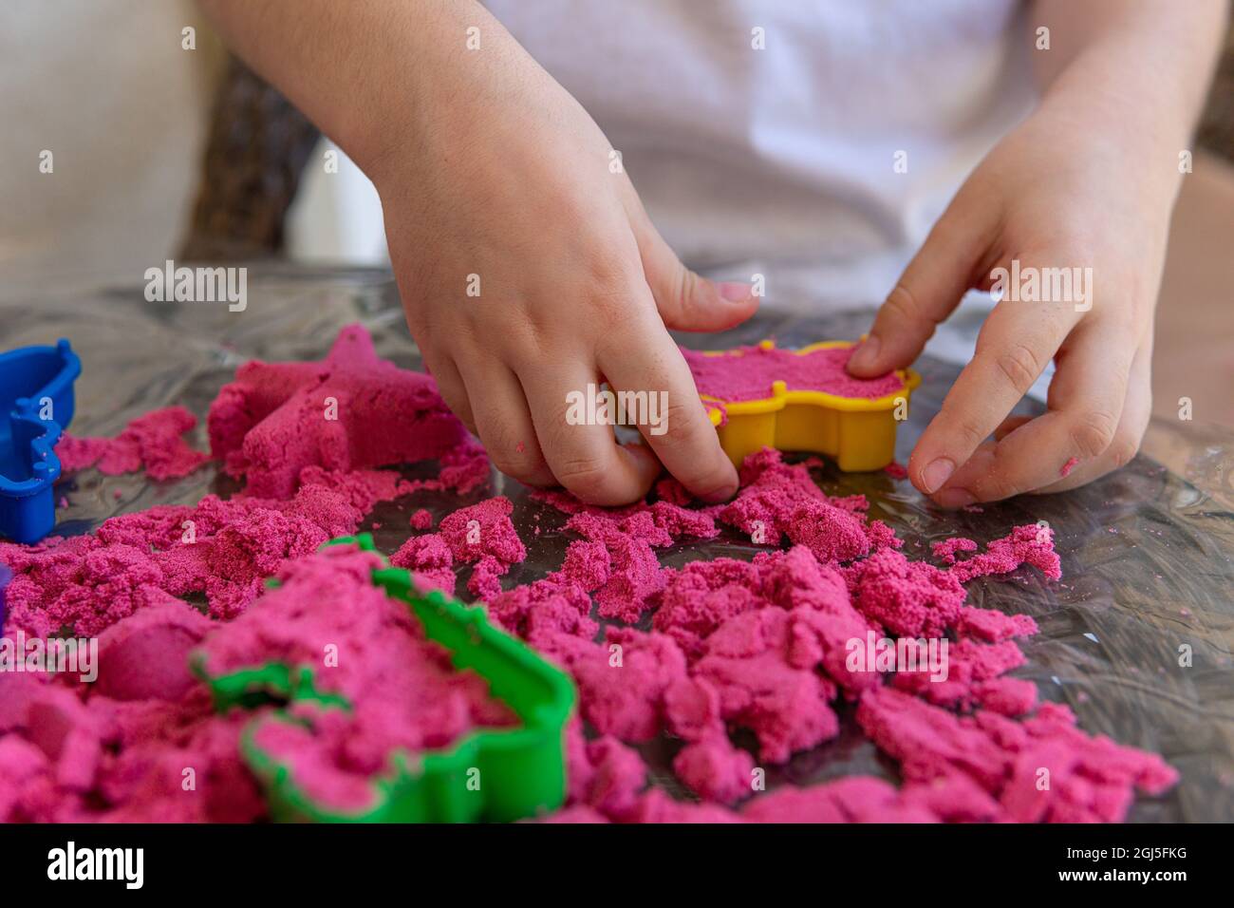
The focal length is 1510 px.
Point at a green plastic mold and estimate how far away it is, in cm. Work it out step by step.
Location: (439, 771)
Edge pixels: (216, 705), (564, 730)
Span in pixels = sqrt((564 - 216)^2 + (730 - 705)^2) = 349 px
True span ≈ 6.0 cm
Depth = focal length * true span / span in pixels = 1510 * 6.0 / 349 = 26.0 cm
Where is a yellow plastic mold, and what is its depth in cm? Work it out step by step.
Location: (813, 420)
Edge pixels: (707, 413), (895, 423)
Span in pixels = sqrt((895 - 707)^2 + (423 - 413)^2) = 188 px
True span ≈ 4.6 cm
Depth = focal length * true span / span in pixels = 1510 * 4.6 / 188 = 36.9 cm
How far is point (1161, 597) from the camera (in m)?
0.33
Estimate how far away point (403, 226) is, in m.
0.35
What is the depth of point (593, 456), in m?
0.34
